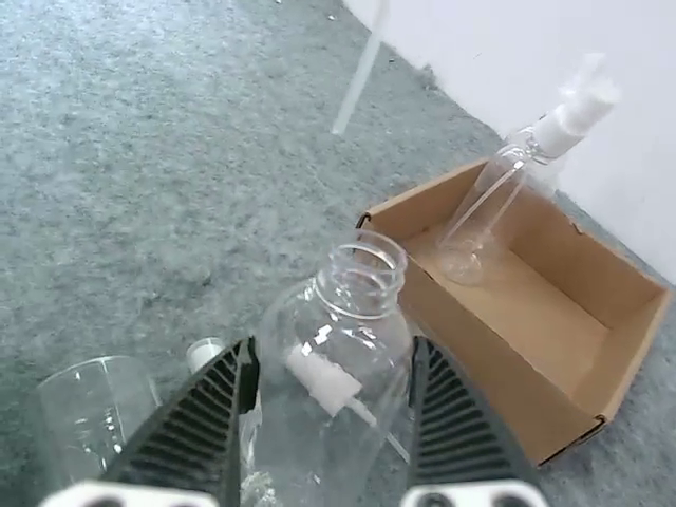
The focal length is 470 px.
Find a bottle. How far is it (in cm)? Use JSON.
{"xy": [334, 337], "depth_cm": 12.0}
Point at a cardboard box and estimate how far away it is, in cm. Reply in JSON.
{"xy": [552, 335], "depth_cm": 31.3}
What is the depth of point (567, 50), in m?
0.422
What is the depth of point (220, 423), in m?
0.097
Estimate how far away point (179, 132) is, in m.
0.329
